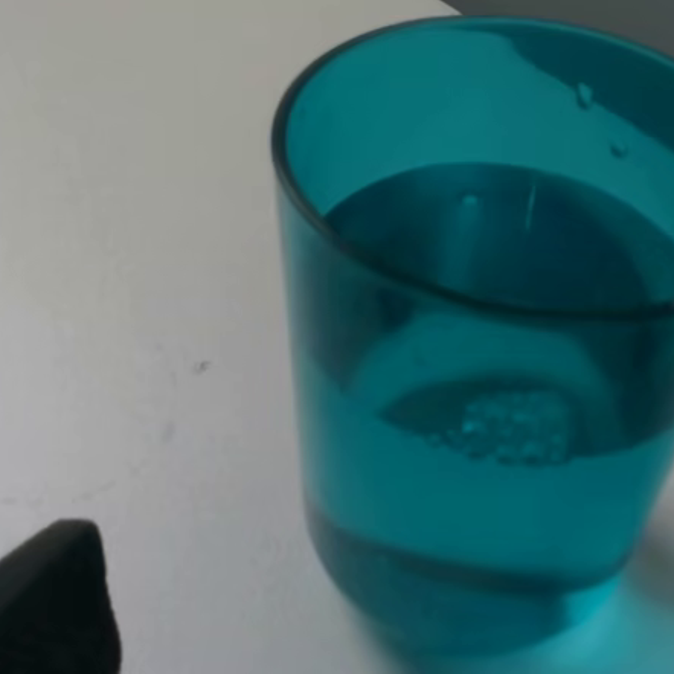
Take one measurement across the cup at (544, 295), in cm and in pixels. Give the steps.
Actual size: about 11.1 cm
Opposite edges: (519, 21), (576, 623)
Size in pixels = sqrt((576 - 519)^2 + (623 - 21)^2) = 605 px
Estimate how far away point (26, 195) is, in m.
0.255
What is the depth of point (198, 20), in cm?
32.9
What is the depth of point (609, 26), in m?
0.468
